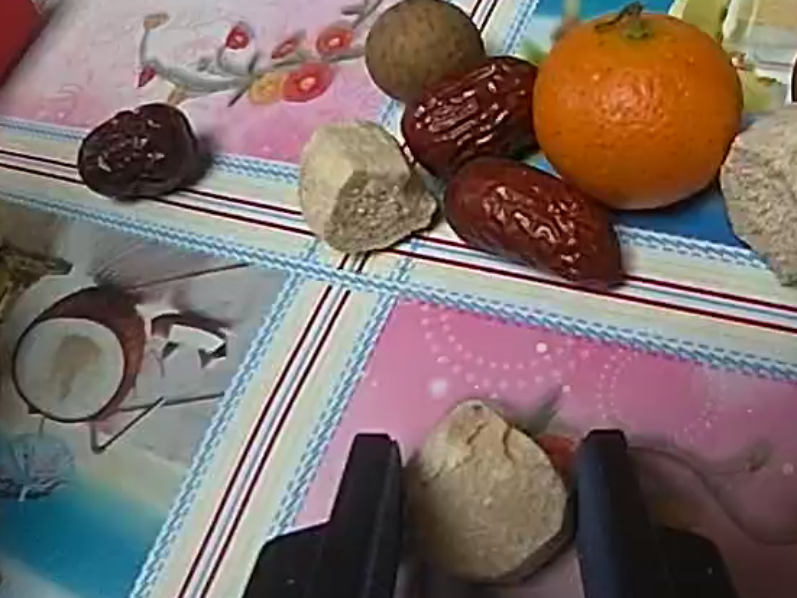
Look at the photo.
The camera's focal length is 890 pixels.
The true width of the rough beige chunk is 24 millimeters.
Looking through the camera, the rough beige chunk is about 116 millimeters away.
